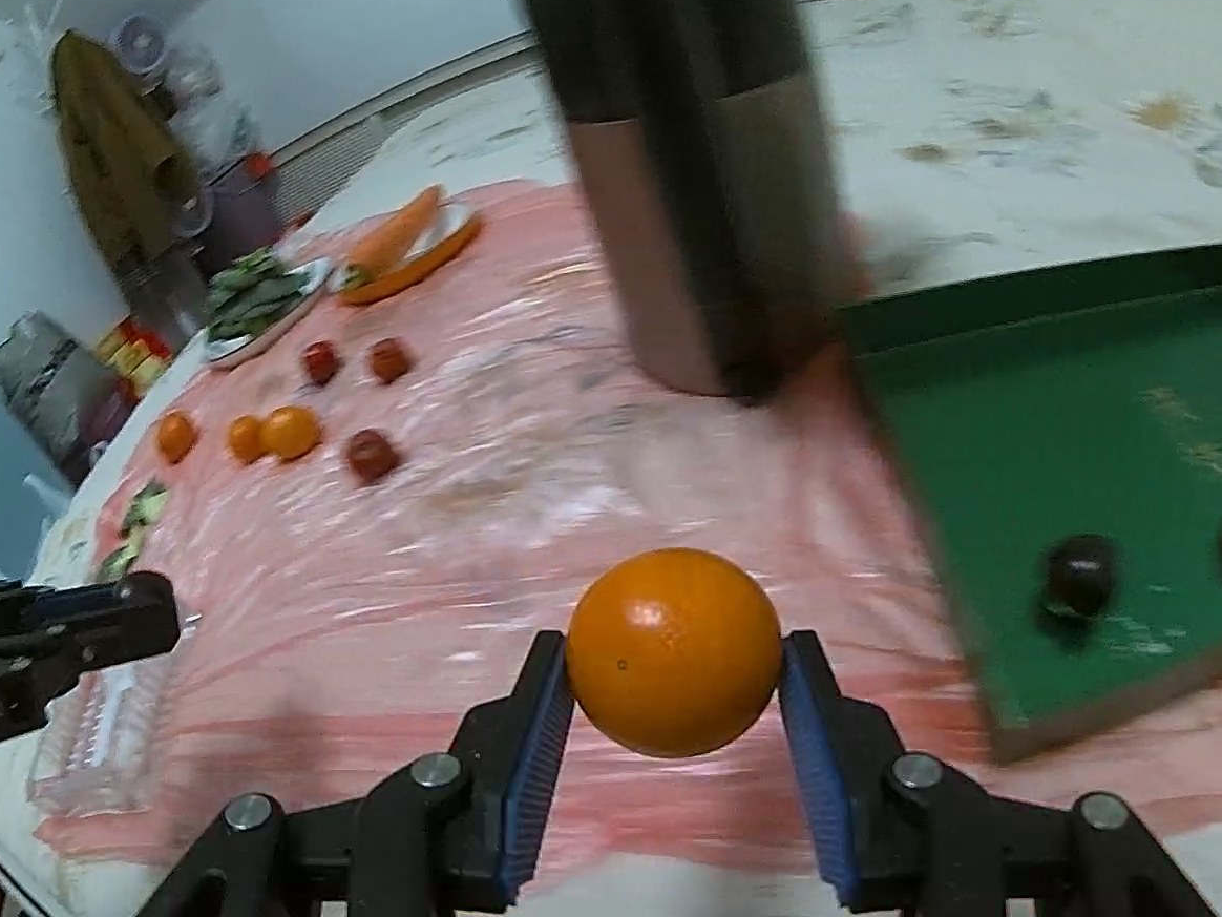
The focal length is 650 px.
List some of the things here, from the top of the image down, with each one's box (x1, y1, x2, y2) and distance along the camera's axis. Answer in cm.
1. orange carrot: [340, 186, 443, 291]; 55.5 cm
2. white plate: [330, 201, 475, 293]; 62.4 cm
3. green leafy vegetable: [207, 249, 304, 341]; 55.4 cm
4. white plate: [204, 257, 331, 370]; 57.0 cm
5. red tomato: [368, 338, 413, 384]; 42.1 cm
6. red tomato: [302, 340, 340, 387]; 46.0 cm
7. small orange fruit: [155, 411, 198, 464]; 45.6 cm
8. red tomato: [345, 430, 401, 484]; 33.6 cm
9. green leafy vegetable: [120, 480, 169, 538]; 41.5 cm
10. dark round fruit: [1044, 534, 1117, 619]; 17.9 cm

